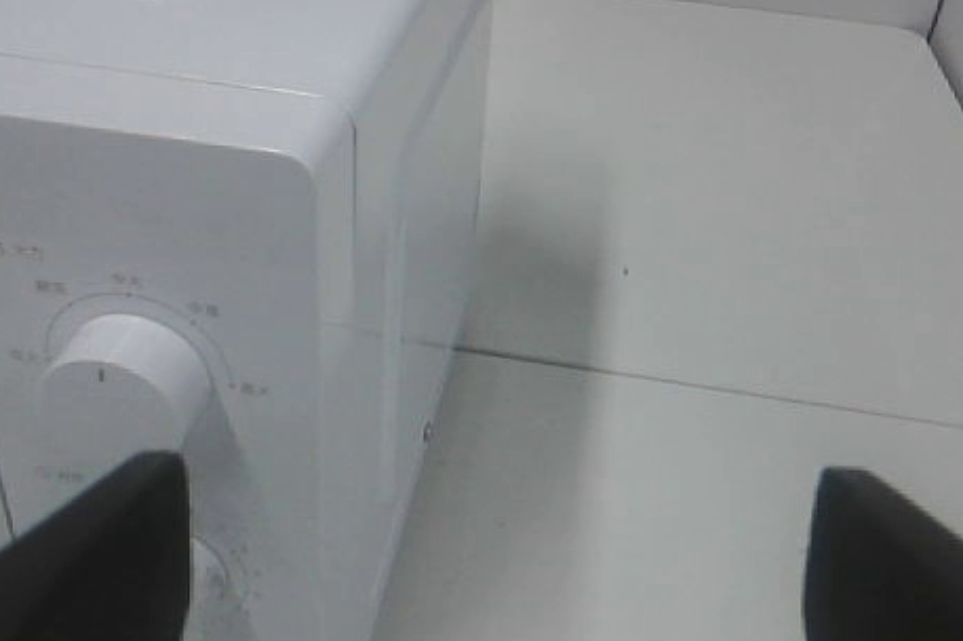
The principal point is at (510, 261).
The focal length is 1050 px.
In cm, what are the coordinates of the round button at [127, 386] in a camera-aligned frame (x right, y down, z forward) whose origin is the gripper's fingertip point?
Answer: (-8.8, -0.2, 12.3)
